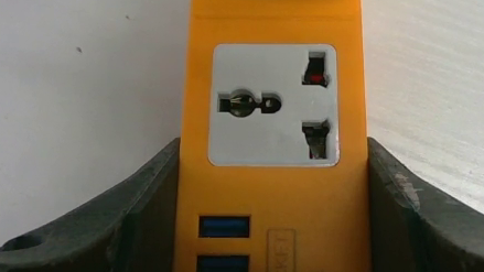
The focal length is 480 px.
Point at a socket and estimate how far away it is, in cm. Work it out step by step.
Pixel: (276, 82)
Endpoints: (211, 105), (337, 105)
Apparent size = 337 - 211 = 126 px
Real size: about 3.3 cm
Distance = focal length * real size / apparent size = 480 * 3.3 / 126 = 12.6 cm
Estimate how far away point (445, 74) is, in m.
0.17
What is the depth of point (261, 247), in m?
0.11
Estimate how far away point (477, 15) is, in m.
0.17
